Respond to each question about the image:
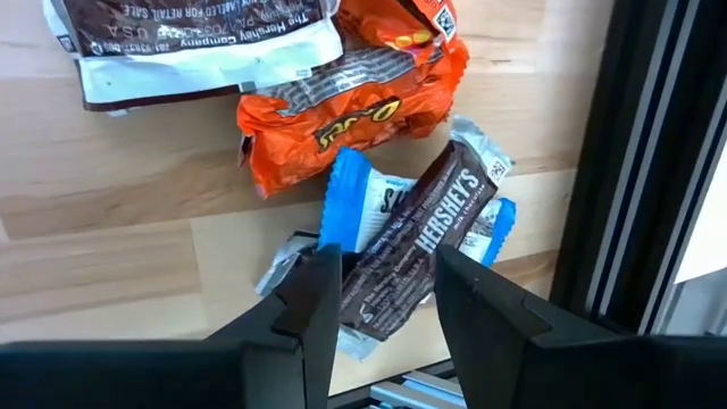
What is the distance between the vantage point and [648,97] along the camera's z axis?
0.156 meters

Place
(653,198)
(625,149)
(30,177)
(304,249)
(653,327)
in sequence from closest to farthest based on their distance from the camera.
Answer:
(30,177), (304,249), (625,149), (653,198), (653,327)

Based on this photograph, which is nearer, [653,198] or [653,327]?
[653,198]

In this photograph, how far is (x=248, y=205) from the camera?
0.124 meters

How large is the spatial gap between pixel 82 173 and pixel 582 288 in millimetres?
222

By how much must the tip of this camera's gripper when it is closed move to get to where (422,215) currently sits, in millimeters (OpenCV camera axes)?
(9, -14, 13)

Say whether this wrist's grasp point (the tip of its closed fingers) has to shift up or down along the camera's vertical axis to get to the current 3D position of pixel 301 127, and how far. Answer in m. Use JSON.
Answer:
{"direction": "up", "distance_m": 0.039}

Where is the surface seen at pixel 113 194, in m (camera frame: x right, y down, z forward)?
(-0.073, -0.002, 0.108)

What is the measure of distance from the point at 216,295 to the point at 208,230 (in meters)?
0.026

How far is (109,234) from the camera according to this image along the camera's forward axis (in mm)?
111

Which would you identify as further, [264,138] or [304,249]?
[304,249]

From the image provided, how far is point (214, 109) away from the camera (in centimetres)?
11.0

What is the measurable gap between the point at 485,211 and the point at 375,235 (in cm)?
4.5

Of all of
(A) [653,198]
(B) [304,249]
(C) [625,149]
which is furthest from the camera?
(A) [653,198]

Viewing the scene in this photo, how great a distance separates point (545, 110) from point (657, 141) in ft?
0.212

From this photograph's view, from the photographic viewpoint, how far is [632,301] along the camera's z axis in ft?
0.699

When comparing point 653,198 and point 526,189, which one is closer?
point 526,189

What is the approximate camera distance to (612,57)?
0.514 ft

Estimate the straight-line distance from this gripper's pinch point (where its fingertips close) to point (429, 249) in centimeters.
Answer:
2.0

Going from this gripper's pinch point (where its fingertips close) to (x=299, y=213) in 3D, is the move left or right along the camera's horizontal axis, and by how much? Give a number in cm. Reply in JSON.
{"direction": "left", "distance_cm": 3.3}

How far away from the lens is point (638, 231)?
7.71 inches

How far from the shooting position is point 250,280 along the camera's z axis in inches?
5.28

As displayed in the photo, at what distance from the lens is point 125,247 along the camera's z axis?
0.114 meters

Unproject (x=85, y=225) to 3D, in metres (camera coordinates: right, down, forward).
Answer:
(-0.081, 0.007, 0.108)

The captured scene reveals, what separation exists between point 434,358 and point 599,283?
97mm

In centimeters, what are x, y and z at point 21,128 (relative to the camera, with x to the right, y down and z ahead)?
(-8.8, -1.9, 9.5)

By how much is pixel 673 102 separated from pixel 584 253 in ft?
0.265
